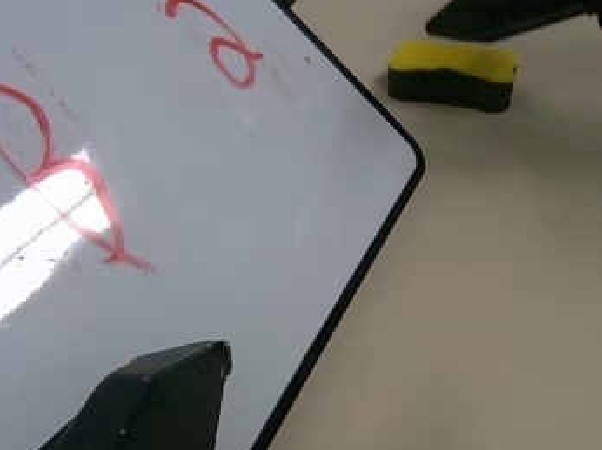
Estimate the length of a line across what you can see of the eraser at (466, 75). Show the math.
Actual size ≈ 6.4 cm
Endpoints: (389, 65), (513, 82)
Size in the image = √((513 − 389)² + (82 − 65)²) = 125 px
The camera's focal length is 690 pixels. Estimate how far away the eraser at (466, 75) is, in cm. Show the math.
Distance from the camera = focal length × actual size / size in the image = 690 × 6.4 / 125 = 35.3 cm
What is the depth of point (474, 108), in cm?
35.3
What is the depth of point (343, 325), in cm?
25.2
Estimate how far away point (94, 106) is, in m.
0.206
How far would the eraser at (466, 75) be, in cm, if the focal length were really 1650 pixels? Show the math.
Distance from the camera = focal length × actual size / size in the image = 1650 × 6.4 / 125 = 84.5 cm
